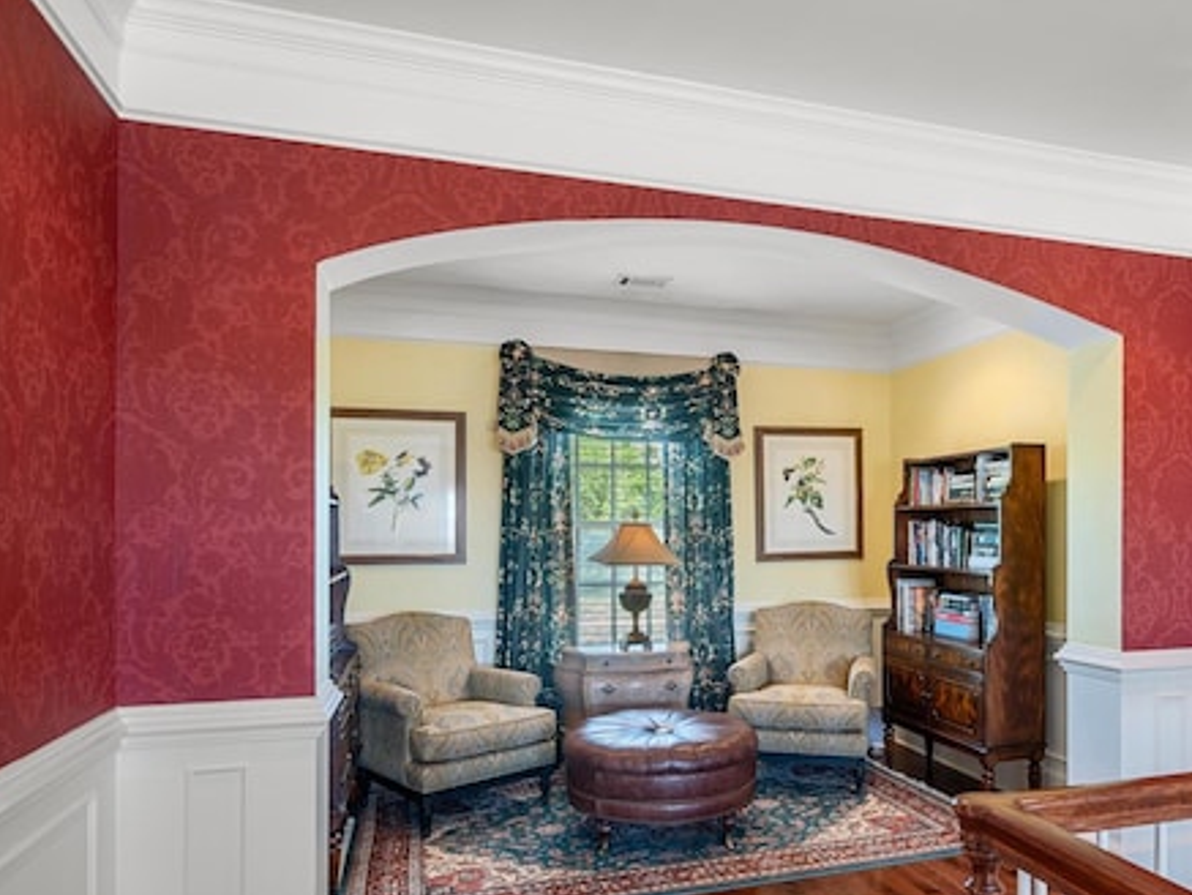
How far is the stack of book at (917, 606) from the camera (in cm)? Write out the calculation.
Opposite edges: (914, 577), (914, 634)
Physical size ~ 33.1 cm
Size in pixels = 634 - 577 = 57 px
Focal length ~ 900 px
Distance from the camera = focal length * physical size / size in pixels = 900 * 33.1 / 57 = 522.6 cm
